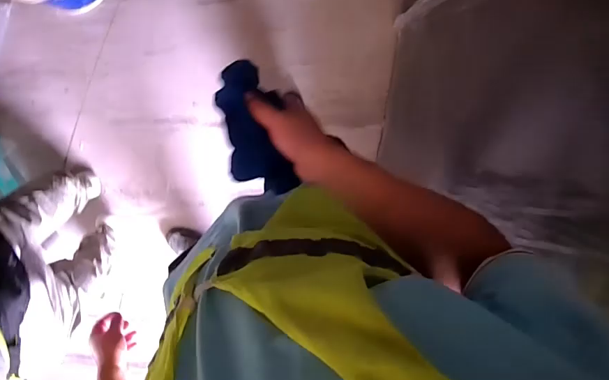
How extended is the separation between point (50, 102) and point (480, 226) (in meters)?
1.26

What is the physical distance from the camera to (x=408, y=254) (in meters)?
0.43

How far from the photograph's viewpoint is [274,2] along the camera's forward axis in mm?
1212

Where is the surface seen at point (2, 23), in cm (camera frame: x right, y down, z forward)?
(-98.6, -51.9, 106.7)

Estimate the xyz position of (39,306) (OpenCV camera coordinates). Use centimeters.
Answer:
(-64.0, 31.6, 88.8)

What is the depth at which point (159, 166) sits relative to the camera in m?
1.28

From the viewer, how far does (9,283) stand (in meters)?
0.53

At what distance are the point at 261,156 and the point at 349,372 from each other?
0.32m

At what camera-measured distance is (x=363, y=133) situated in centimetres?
137.6

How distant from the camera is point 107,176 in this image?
124.7cm

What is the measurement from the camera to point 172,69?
3.945 ft

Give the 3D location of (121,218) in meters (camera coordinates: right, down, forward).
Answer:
(-0.581, 0.103, 1.289)

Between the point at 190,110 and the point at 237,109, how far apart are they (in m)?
0.81

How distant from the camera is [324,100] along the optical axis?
1327 millimetres

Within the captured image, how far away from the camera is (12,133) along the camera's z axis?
3.829 feet
